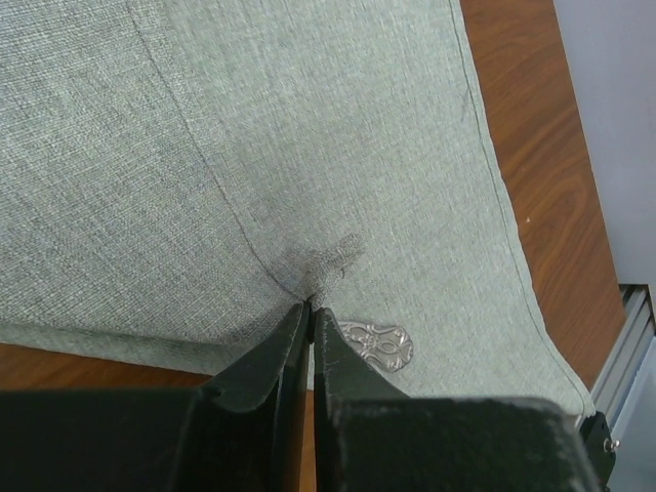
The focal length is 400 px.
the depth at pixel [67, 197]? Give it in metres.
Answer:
0.137
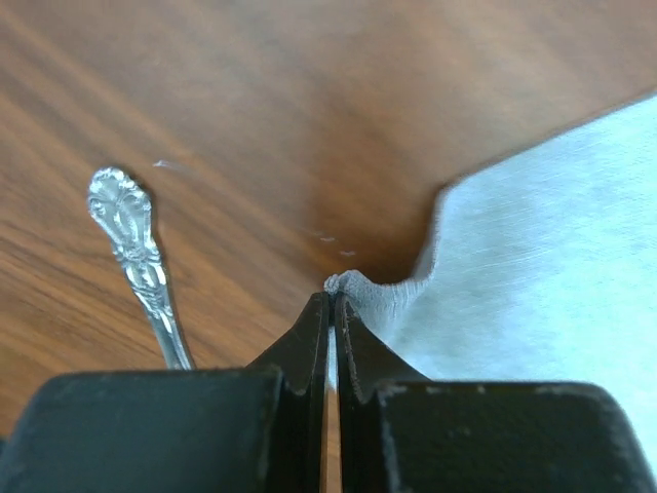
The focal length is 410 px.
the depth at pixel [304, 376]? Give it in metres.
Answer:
0.075
